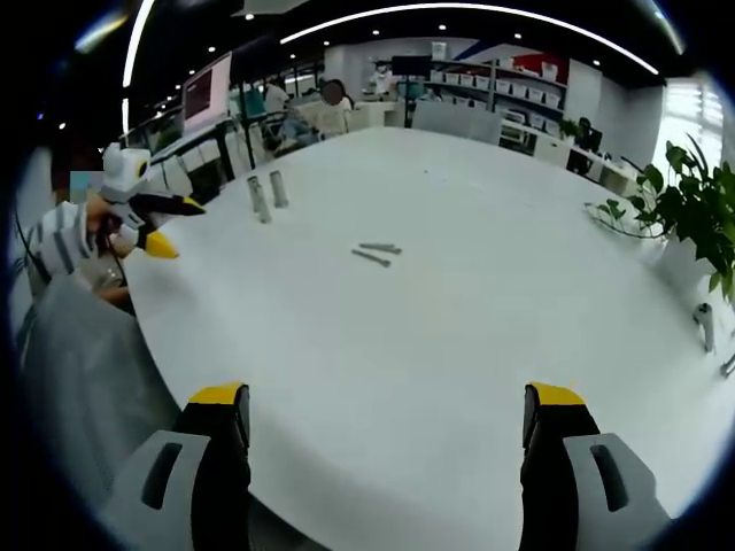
> I'd like the distance from the camera to the surface at (557, 349).
18.7 centimeters
> I'd like the distance from the camera to the surface at (477, 87).
327.9 centimeters
> I'd like the distance from the camera to the surface at (176, 303).
23.5 centimeters
